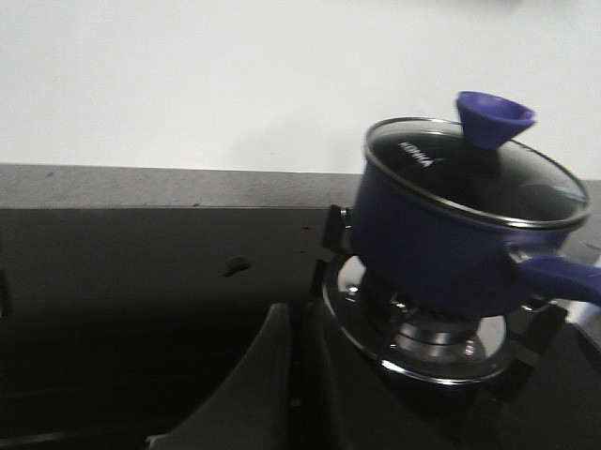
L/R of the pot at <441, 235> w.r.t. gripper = Right
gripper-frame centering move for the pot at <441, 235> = Right: 9.4 cm; down: 5.1 cm
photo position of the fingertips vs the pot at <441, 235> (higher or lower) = Lower
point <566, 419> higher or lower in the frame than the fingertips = Lower
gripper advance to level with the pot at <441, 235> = 17.6 cm
